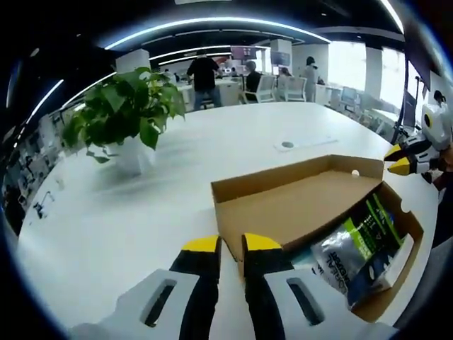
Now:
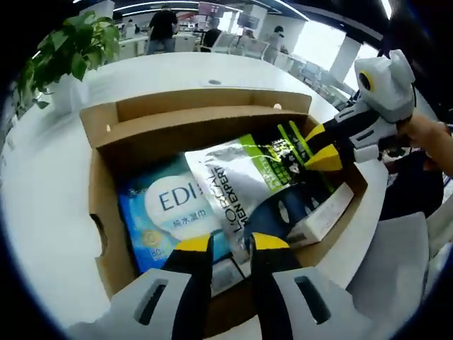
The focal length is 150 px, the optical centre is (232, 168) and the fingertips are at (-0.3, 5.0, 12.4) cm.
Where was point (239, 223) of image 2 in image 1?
[345, 287]
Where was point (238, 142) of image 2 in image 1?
[344, 228]
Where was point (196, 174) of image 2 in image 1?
[319, 260]
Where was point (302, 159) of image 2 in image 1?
[383, 226]
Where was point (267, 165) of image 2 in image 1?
[362, 240]
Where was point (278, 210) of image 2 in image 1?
[369, 273]
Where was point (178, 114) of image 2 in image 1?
[277, 193]
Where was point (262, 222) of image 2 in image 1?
[359, 283]
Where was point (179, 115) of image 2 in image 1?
[280, 194]
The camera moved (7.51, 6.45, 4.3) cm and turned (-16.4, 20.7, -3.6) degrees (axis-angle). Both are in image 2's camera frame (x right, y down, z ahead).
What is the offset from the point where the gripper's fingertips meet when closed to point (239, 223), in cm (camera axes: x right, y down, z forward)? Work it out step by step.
In image 1: (345, 287)
Lens distortion: too large to triangulate
Depth by eye ≈ 13.0 cm
Right of the camera ≈ 0.7 cm
Down from the camera ≈ 5.0 cm
Offset = (right, down, depth) − fingertips = (0.7, 5.0, 13.0) − (-0.3, 5.0, 12.4) = (1.0, 0.0, 0.6) cm
Would the fingertips close on that exact spot? maybe
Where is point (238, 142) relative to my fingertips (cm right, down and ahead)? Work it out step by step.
In image 1: (344, 228)
Lens distortion: too large to triangulate
Depth by eye ≈ 17.0 cm
Right of the camera ≈ 0.8 cm
Down from the camera ≈ -3.1 cm
Offset = (right, down, depth) − fingertips = (0.8, -3.1, 17.0) − (-0.3, 5.0, 12.4) = (1.1, -8.1, 4.6) cm
Would the fingertips close on that exact spot? no
